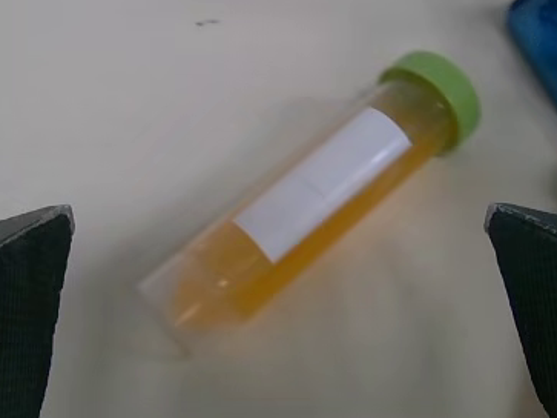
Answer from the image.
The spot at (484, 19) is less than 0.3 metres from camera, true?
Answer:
yes
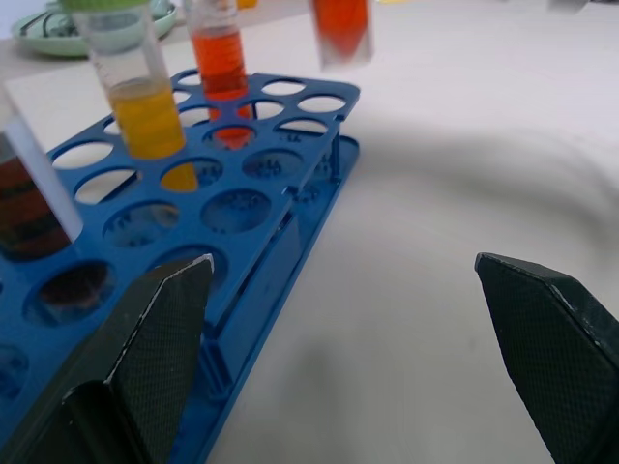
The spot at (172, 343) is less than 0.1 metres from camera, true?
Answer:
yes
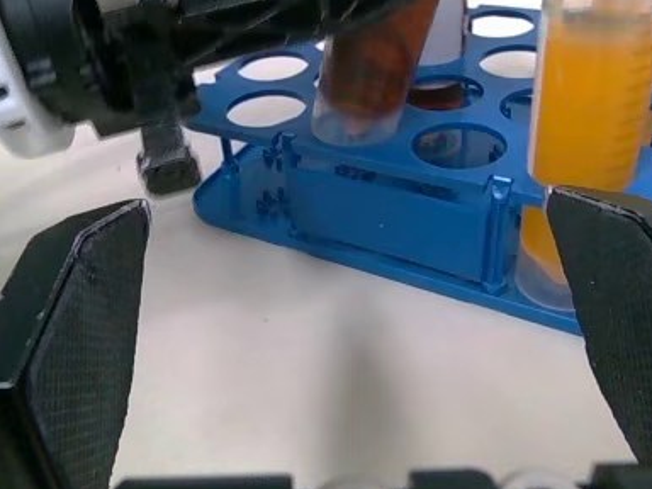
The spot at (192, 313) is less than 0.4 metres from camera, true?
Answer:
yes
